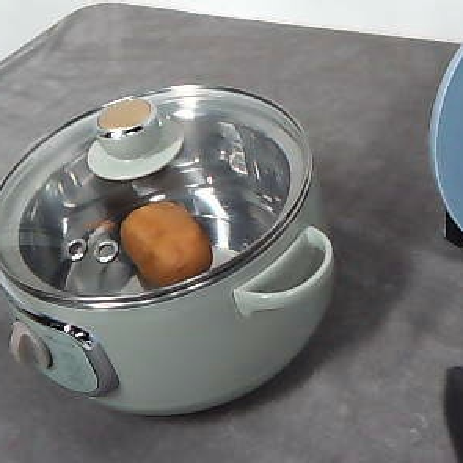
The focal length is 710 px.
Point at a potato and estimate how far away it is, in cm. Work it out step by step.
Position in the image: (164, 240)
Edge pixels: (133, 260), (196, 225)
Span in pixels = √((196 - 133)² + (260 - 225)²) = 72 px
Real span ≈ 5.5 cm
Distance = focal length × real span / span in pixels = 710 × 5.5 / 72 = 54.2 cm
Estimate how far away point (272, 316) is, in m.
0.45
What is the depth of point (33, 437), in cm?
53.8
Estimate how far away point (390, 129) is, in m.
0.72
